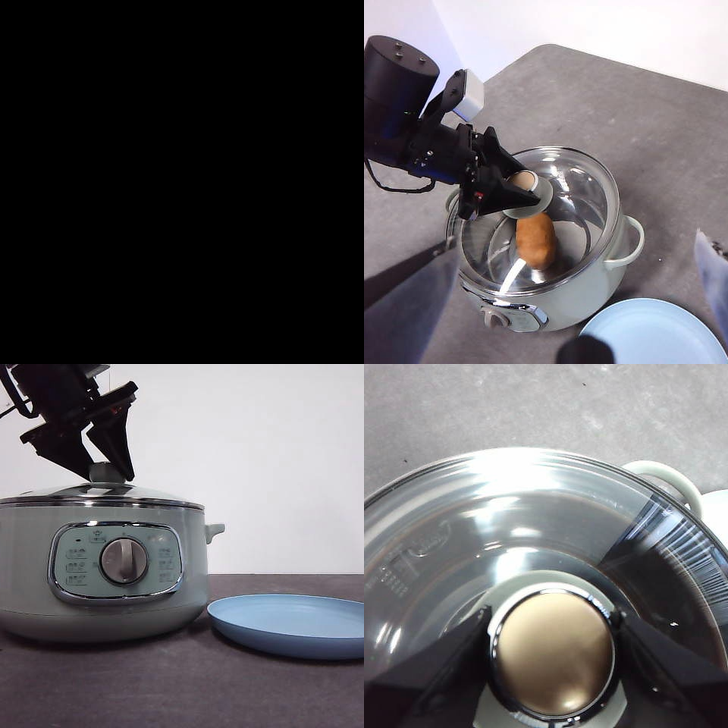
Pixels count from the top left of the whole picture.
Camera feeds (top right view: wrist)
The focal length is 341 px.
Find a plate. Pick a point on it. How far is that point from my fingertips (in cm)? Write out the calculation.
Where the fingertips would meet: at (580, 246), depth: about 13.4 cm
Plate: at (654, 334), depth: about 45.5 cm
Ahead = object depth - fingertip depth = 45.5 - 13.4 = 32.1 cm
Right of the fingertips: about 9.8 cm
Down from the fingertips: about 17.7 cm
Total distance = sqrt(ahead^2 + right^2 + down^2) = sqrt(32.1^2 + 9.8^2 + 17.7^2) = 37.9 cm
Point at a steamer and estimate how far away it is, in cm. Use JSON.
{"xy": [582, 291], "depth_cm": 41.9}
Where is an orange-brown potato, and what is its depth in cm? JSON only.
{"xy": [537, 239], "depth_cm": 46.5}
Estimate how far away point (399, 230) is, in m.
0.66
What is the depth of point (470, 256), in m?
0.48
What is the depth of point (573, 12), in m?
0.91
